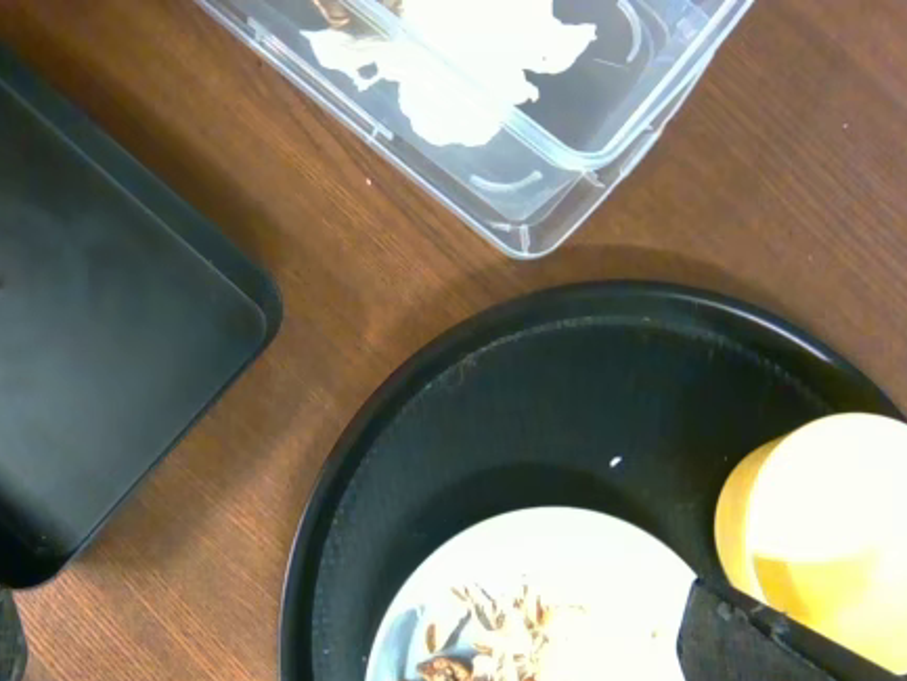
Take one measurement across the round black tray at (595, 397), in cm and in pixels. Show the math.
Physical span: about 31.0 cm
Edge pixels: (283, 600), (813, 340)
Span in the image = sqrt((813 - 283)^2 + (600 - 340)^2) = 590 px
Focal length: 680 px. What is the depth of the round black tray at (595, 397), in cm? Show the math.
Depth = focal length * physical span / span in the image = 680 * 31.0 / 590 = 35.7 cm
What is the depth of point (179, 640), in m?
0.336
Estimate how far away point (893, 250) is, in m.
0.393
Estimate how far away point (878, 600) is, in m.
0.337
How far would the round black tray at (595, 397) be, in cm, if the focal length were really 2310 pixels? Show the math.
Depth = focal length * physical span / span in the image = 2310 * 31.0 / 590 = 121.4 cm
